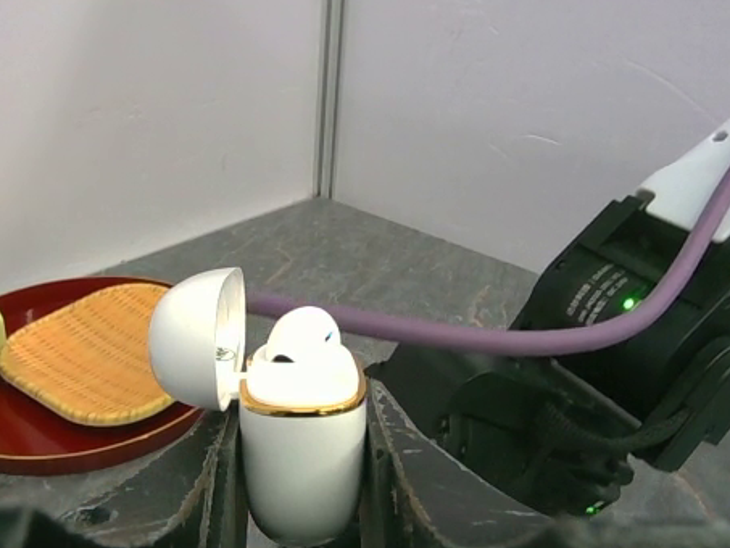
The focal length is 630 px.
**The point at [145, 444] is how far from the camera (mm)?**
About 489 mm.

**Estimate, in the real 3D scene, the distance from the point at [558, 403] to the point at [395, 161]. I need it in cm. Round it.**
The distance is about 83 cm.

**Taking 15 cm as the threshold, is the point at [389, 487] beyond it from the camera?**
no

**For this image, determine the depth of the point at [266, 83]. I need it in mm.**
I'd estimate 954 mm.

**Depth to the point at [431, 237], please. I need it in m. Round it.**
The camera is 0.96 m from the point at [431, 237].

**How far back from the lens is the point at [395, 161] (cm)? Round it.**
Roughly 102 cm.

